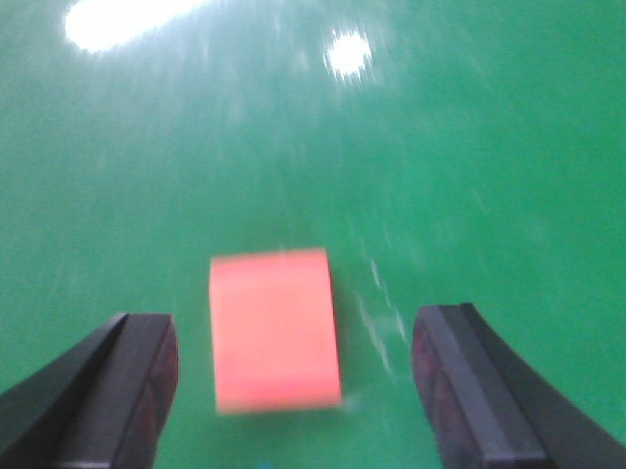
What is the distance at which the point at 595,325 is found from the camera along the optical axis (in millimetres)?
181

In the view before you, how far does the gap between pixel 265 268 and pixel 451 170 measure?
7.9 centimetres

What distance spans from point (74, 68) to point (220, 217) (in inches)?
3.19

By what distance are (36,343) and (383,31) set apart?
0.17 metres

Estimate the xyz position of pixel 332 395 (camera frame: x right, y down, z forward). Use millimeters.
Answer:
(6, 48, 152)

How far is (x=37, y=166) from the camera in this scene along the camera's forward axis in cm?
18.8

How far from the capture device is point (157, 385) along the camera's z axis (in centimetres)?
9.6

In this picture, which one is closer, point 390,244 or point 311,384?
point 311,384

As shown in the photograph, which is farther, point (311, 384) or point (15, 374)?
point (15, 374)

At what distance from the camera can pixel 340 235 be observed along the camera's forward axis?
0.607 feet

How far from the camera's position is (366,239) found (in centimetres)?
18.5

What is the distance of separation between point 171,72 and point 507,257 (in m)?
0.14

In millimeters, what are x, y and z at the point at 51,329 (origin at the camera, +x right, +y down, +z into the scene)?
(-97, 35, 186)

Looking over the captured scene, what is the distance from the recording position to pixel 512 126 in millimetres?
185

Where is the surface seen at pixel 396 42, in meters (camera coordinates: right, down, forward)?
(0.031, -0.072, 0.188)

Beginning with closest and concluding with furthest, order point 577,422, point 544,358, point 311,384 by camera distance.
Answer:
point 577,422
point 311,384
point 544,358

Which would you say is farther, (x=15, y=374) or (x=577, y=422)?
(x=15, y=374)

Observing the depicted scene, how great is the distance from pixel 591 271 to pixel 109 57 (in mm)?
194

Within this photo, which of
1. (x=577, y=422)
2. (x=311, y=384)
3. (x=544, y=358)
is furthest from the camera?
(x=544, y=358)

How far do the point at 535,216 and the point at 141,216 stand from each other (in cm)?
14.4

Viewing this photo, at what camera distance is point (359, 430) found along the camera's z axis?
0.18 metres

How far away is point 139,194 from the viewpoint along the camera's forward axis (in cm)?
18.7

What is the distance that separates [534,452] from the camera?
0.07m
